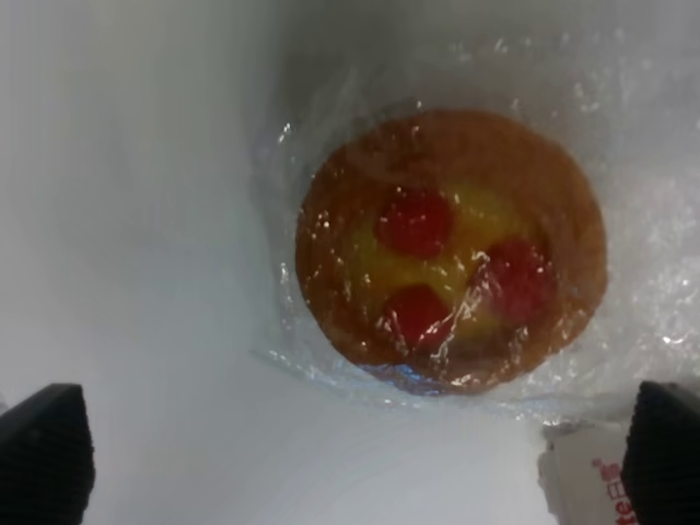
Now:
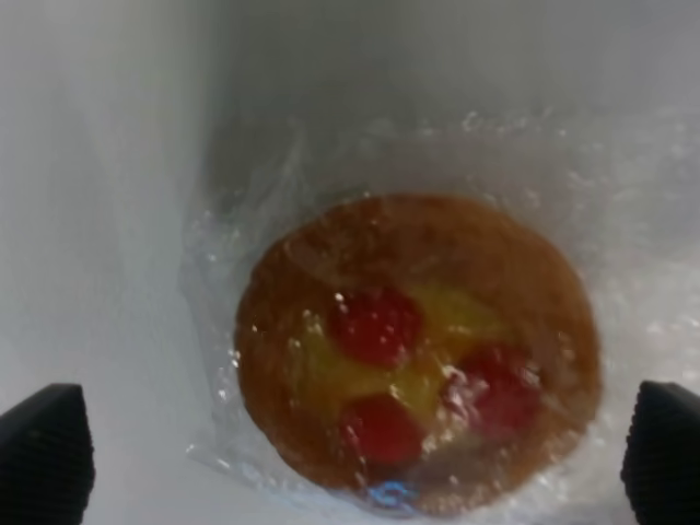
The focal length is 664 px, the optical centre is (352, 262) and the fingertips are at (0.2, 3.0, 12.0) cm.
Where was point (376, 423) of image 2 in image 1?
[414, 306]
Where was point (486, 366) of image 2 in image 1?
[508, 254]
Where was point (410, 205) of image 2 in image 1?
[448, 117]
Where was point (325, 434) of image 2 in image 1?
[371, 317]
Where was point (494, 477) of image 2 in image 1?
[514, 354]
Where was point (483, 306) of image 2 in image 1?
[508, 202]
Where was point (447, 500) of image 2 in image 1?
[472, 376]
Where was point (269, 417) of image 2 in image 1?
[326, 302]
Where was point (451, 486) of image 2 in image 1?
[475, 362]
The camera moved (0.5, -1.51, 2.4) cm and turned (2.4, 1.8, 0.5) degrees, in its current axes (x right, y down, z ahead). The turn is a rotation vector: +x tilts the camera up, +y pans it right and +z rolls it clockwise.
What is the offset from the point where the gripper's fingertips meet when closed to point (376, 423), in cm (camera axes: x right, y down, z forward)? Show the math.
Match in image 1: (414, 306)
Lens distortion: small
Corrected for the turn = (414, 306) rotated by (-2.4, -1.8, -0.5) degrees = (394, 333)
Parallax in y = 333 − 423 = -90 px
Pixels from centre = 333 − 262 = 71 px
Depth = (focal length × move down − pixels from centre × move ahead) ÷ parallax = (664 × (-1.51) − 71 × 2.4) ÷ (-90) = (-1002.64 − 170.4) ÷ (-90) = -1173.04 ÷ (-90) = 13.0 cm
Right of the camera = (x − centre x) × depth ÷ focal length = (376 − 352) × 13.0 ÷ 664 = 0.5 cm
Down from the camera = (y − centre y) × depth ÷ focal length = (423 − 262) × 13.0 ÷ 664 = 3.2 cm
From the fingertips = (right, down, depth) − fingertips = (0.5, 3.2, 13.0) − (0.2, 3.0, 12.0) = (0.3, 0.2, 1.0) cm
If I closed now, would that point be between the fingertips? maybe
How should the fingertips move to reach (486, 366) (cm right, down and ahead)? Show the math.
Match in image 1: (508, 254)
Lens distortion: small
Corrected for the turn = (508, 254) rotated by (-2.4, -1.8, -0.5) degrees = (486, 281)
Parallax in y = 281 − 366 = -85 px
Pixels from centre = 281 − 262 = 19 px
Depth = (focal length × move down − pixels from centre × move ahead) ÷ parallax = (664 × (-1.51) − 19 × 2.4) ÷ (-85) = (-1002.64 − 45.6) ÷ (-85) = -1048.24 ÷ (-85) = 12.3 cm
Right of the camera = (x − centre x) × depth ÷ focal length = (486 − 352) × 12.3 ÷ 664 = 2.5 cm
Down from the camera = (y − centre y) × depth ÷ focal length = (366 − 262) × 12.3 ÷ 664 = 1.9 cm
From the fingertips = (right, down, depth) − fingertips = (2.5, 1.9, 12.3) − (0.2, 3.0, 12.0) = (2.3, -1.1, 0.3) cm
If I closed now, would that point be between the fingertips? maybe
